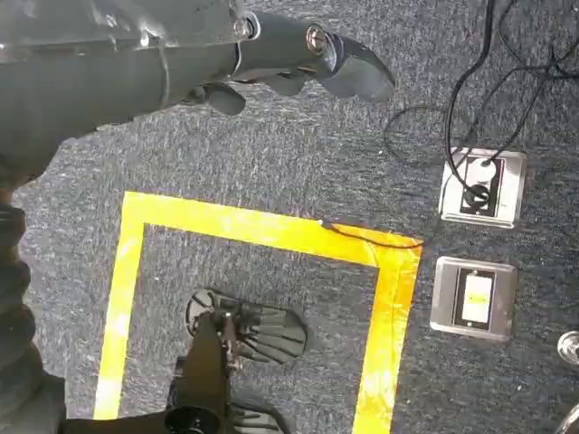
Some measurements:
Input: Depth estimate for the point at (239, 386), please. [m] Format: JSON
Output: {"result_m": 0.67}
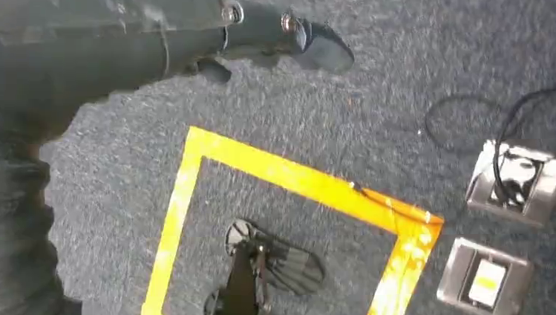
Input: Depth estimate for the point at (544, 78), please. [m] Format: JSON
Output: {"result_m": 0.47}
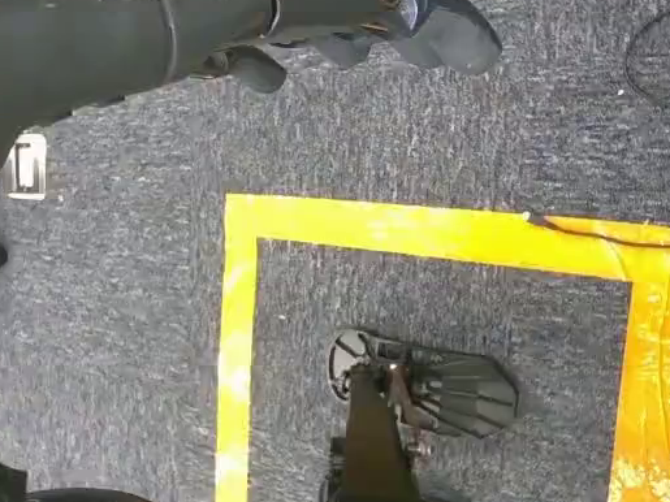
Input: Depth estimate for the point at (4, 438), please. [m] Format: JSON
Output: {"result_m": 1.10}
